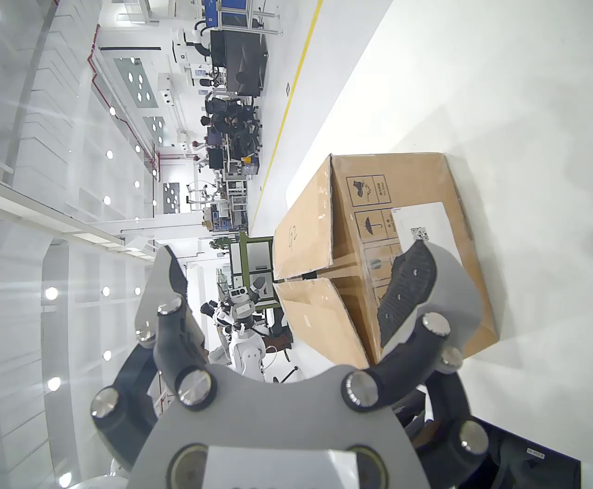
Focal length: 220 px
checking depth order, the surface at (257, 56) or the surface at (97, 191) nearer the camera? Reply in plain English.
From the camera's viewpoint, the closer of the surface at (257, 56) and the surface at (97, 191) is the surface at (257, 56).
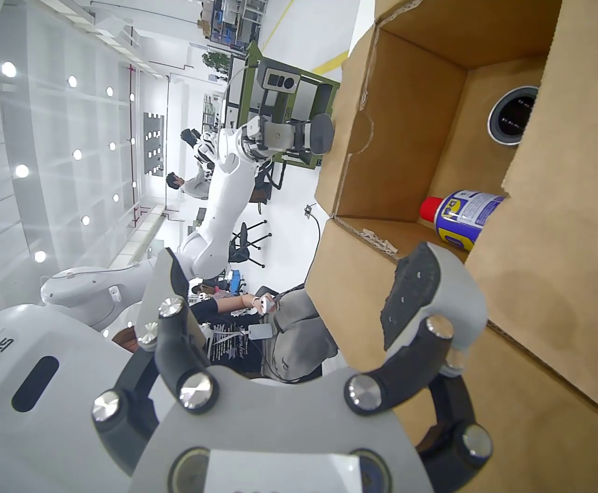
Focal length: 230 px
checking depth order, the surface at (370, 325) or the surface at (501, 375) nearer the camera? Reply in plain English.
From the camera's viewpoint, the closer of the surface at (370, 325) and the surface at (501, 375) is the surface at (501, 375).
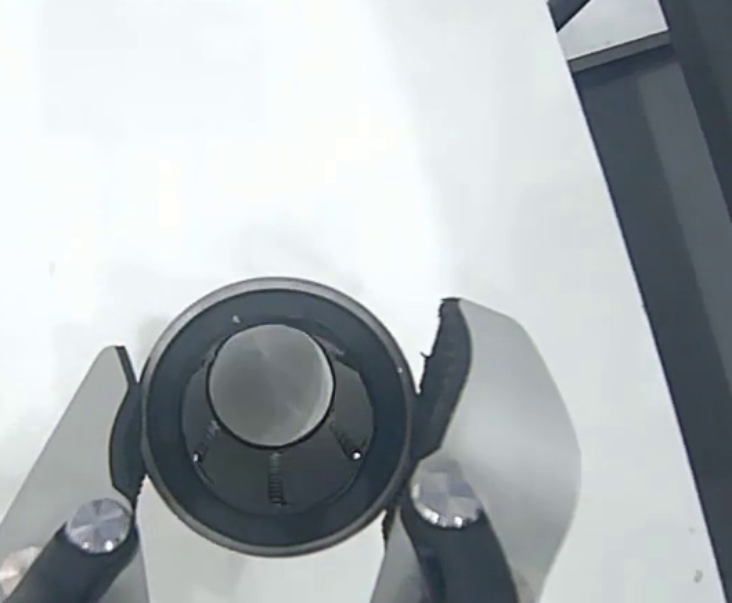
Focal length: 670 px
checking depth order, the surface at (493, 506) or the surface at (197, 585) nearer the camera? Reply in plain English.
From the camera's viewpoint, the closer of the surface at (493, 506) and the surface at (197, 585) is the surface at (493, 506).
